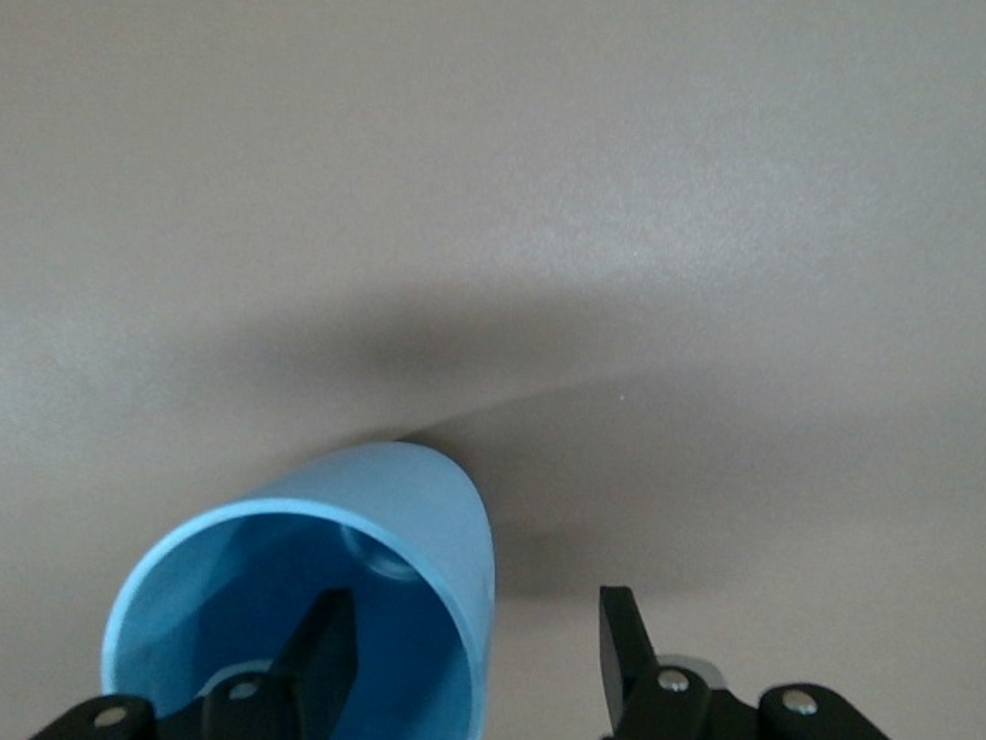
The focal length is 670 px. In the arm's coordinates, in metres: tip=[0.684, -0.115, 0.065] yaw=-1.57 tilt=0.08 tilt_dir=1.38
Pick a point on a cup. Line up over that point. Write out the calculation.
Cup: at (416, 658)
Spot straight below the gripper: (475, 618)
Gap right in the image ≈ -0.023 m
Gap up in the image ≈ -0.029 m
Image right, in the arm's axes = (cos(yaw), sin(yaw)) = (cos(-1.57), sin(-1.57)) = (0.001, -1.000)
Image up, in the arm's axes = (-sin(yaw), cos(yaw)) = (1.000, 0.001)
Move = gap right × image right + gap up × image up = -0.023 × (0.001, -1.000) + (-0.029) × (1.000, 0.001) = (-0.029, 0.023) m
New position = tip + move = (0.684, -0.115) + (-0.029, 0.023) = (0.655, -0.092) m
Distance to move = √((-0.029)² + 0.023²) = 0.037 m
Lined up to begin with (within 0.02 m)? 0.037 ≥ 0.02, so no
